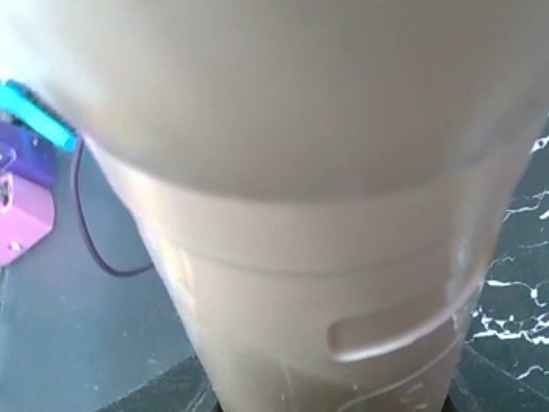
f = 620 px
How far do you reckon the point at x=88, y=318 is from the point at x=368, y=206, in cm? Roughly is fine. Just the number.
77
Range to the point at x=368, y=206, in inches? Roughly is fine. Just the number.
2
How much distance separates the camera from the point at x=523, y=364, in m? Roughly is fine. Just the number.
0.43
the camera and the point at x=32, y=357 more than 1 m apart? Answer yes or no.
No
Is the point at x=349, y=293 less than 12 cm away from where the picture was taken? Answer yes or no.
Yes
